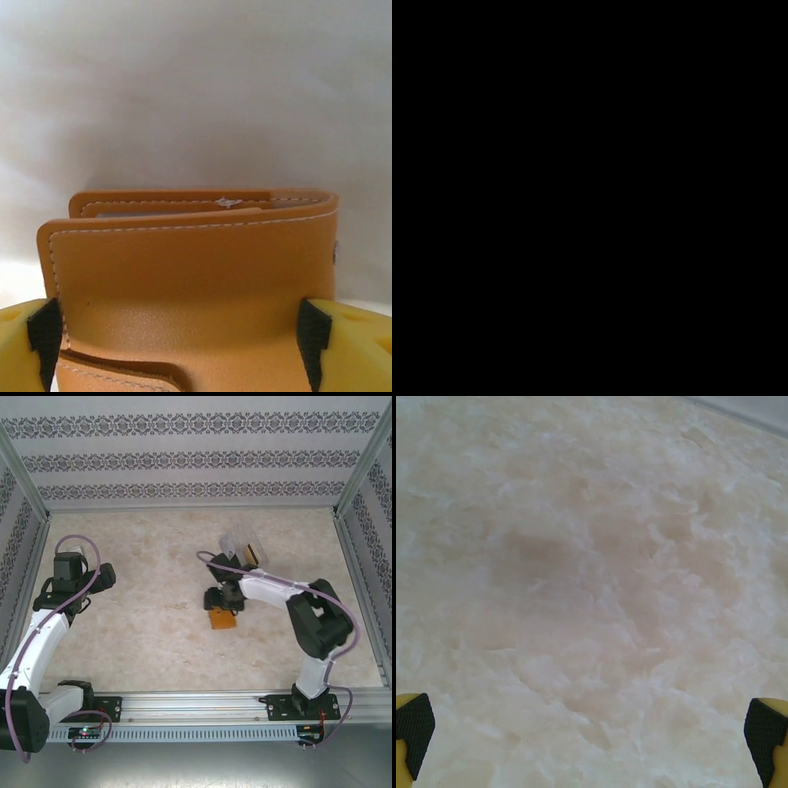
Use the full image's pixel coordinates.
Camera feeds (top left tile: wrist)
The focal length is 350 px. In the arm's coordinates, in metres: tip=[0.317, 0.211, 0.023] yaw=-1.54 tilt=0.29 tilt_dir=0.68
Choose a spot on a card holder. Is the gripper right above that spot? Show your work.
Card holder: at (196, 273)
Spot straight below the gripper: (180, 315)
Offset right in the image ≈ 0.004 m
Offset up in the image ≈ 0.015 m
Image right, in the arm's axes = (cos(yaw), sin(yaw)) = (cos(-1.54), sin(-1.54)) = (0.031, -1.000)
Image up, in the arm's axes = (-sin(yaw), cos(yaw)) = (1.000, 0.031)
Move = offset right * image right + offset up * image up = 0.004 * (0.031, -1.000) + 0.015 * (1.000, 0.031) = (0.015, -0.004) m
Target = tip + move = (0.317, 0.211) + (0.015, -0.004) = (0.332, 0.207) m
Length of the move = sqrt(0.015^2 + (-0.004)^2) = 0.016 m
Lined up (within 0.02 m)? 0.016 < 0.02, so yes
